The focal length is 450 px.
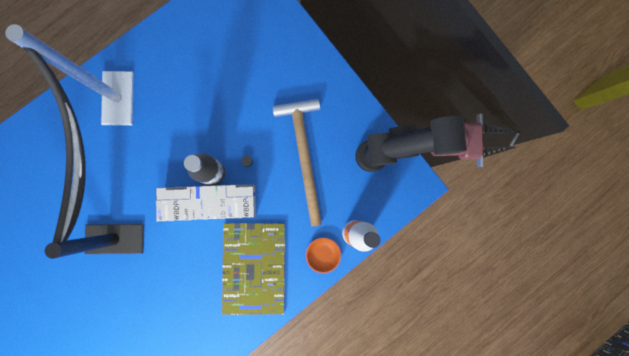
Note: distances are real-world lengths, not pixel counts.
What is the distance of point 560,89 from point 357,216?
1.342 metres

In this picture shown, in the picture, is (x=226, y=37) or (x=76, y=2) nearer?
(x=226, y=37)

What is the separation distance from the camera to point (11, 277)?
1.030 m

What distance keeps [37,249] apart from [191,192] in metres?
0.391

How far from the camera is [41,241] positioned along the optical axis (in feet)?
3.408

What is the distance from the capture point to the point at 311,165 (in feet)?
3.507

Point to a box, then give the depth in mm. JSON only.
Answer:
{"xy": [205, 202], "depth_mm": 994}

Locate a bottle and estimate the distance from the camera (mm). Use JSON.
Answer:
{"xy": [361, 235], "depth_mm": 893}

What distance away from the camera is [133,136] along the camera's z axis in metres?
1.066

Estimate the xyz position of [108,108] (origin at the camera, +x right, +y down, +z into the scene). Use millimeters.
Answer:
(-478, -161, 1052)

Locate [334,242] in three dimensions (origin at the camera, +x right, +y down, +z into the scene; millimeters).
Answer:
(49, 153, 1078)

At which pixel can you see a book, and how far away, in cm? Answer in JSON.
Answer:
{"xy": [253, 268], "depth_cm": 104.9}

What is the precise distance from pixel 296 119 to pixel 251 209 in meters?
0.240

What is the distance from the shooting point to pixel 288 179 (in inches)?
42.55

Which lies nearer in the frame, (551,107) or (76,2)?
(551,107)

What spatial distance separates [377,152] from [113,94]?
0.596 meters

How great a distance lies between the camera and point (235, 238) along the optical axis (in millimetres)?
1051

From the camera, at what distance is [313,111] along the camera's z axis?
109.4cm

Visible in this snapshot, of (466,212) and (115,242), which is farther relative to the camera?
(466,212)

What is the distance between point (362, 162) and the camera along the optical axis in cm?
105.8
